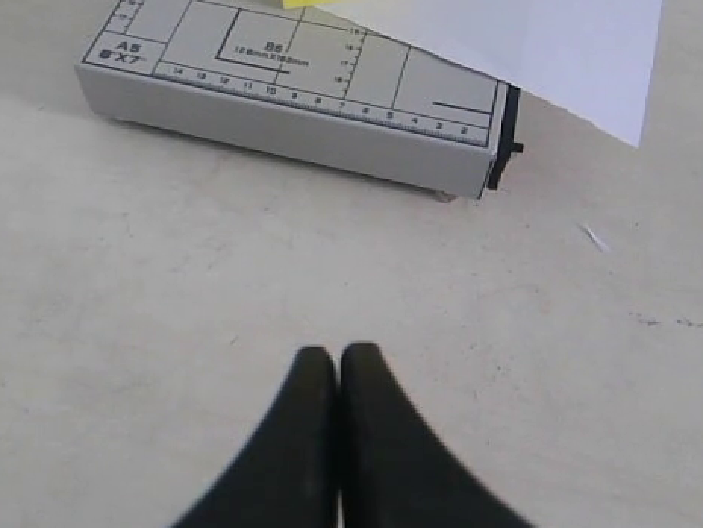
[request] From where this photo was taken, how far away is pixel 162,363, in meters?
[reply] 0.286 m.
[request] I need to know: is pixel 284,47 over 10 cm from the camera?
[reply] Yep.
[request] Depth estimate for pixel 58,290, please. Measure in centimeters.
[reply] 30.0 cm.
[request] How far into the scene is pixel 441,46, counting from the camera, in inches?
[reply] 12.7 in.
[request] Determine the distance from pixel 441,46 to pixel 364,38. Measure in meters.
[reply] 0.034 m.
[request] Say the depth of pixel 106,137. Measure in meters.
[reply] 0.340 m.
